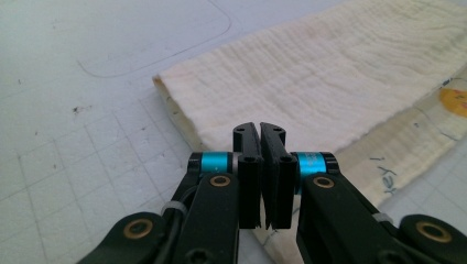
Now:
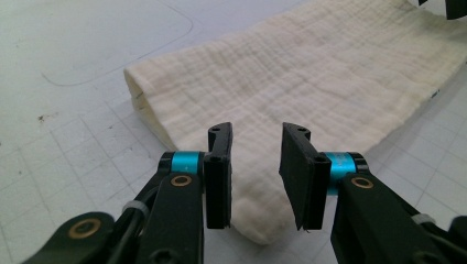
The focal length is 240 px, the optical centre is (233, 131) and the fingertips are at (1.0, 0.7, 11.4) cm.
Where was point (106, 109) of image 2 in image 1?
[139, 108]
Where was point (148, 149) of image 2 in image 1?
[179, 157]
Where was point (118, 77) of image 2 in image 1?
[152, 74]
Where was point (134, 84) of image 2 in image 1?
[164, 89]
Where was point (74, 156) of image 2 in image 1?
[106, 155]
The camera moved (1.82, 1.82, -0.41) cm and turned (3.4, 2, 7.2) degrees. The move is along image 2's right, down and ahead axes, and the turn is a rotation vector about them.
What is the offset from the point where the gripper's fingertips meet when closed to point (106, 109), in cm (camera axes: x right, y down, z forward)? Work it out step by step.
Match in image 1: (139, 108)
Lens distortion: small
Without the rotation = (139, 108) rotated by (-3.4, -2, -7.2) degrees = (128, 135)
Disparity in y = 135 - 109 = 26 px
Pixels from centre = 135 - 131 = 4 px
Depth = (focal length × move down - pixels from centre × move ahead) / disparity = (240 × 1.82 - 4 × (-0.41)) / 26 = (436.8 - (-1.64)) / 26 = 438.44 / 26 = 16.9 cm
Right of the camera = (x - centre x) × depth / focal length = (106 - 233) × 16.9 / 240 = -8.9 cm
Down from the camera = (y - centre y) × depth / focal length = (109 - 131) × 16.9 / 240 = -1.5 cm
From the fingertips = (right, down, depth) - fingertips = (-8.9, -1.5, 16.9) - (1.0, 0.7, 11.4) = (-9.9, -2.2, 5.5) cm
Between the fingers? no
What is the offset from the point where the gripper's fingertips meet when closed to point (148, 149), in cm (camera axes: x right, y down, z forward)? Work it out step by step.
Match in image 1: (179, 157)
Lens distortion: small
Without the rotation = (179, 157) rotated by (-3.4, -2, -7.2) degrees = (174, 179)
Disparity in y = 179 - 149 = 30 px
Pixels from centre = 179 - 131 = 48 px
Depth = (focal length × move down - pixels from centre × move ahead) / disparity = (240 × 1.82 - 48 × (-0.41)) / 30 = (436.8 - (-19.68)) / 30 = 456.48 / 30 = 15.2 cm
Right of the camera = (x - centre x) × depth / focal length = (148 - 233) × 15.2 / 240 = -5.4 cm
Down from the camera = (y - centre y) × depth / focal length = (149 - 131) × 15.2 / 240 = 1.1 cm
From the fingertips = (right, down, depth) - fingertips = (-5.4, 1.1, 15.2) - (1.0, 0.7, 11.4) = (-6.4, 0.4, 3.8) cm
Between the fingers? no
